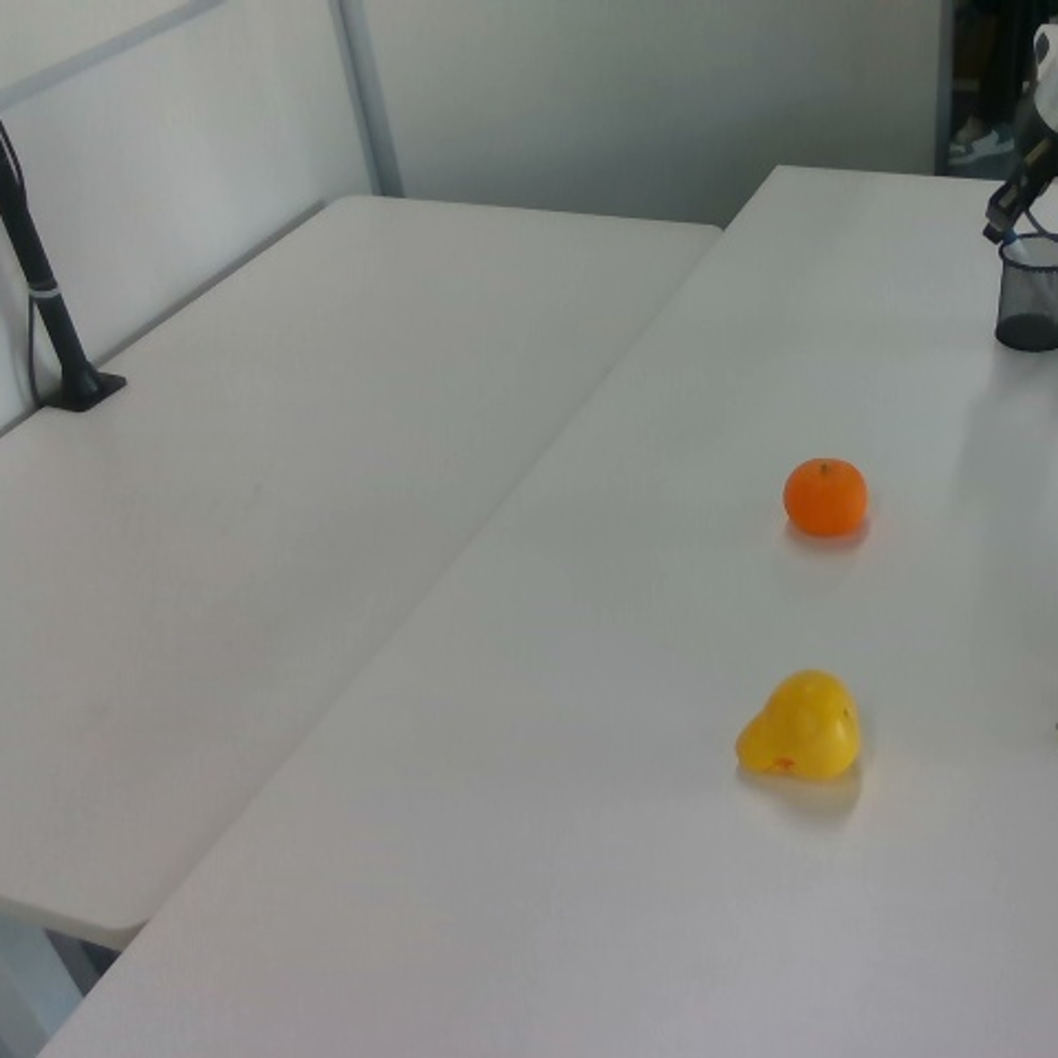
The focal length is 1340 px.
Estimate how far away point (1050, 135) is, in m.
1.284
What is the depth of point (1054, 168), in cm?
130.3
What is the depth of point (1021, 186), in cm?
133.2
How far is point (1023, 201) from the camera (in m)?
1.376
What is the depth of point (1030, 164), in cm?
131.2
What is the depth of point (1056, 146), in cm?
128.1
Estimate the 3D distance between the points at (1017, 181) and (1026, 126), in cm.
5.4
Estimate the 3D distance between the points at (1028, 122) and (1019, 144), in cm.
2.4
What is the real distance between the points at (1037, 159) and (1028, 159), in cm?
1.1
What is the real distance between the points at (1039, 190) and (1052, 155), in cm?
6.1
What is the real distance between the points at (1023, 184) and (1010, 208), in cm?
2.8
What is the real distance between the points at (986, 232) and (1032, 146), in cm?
13.9
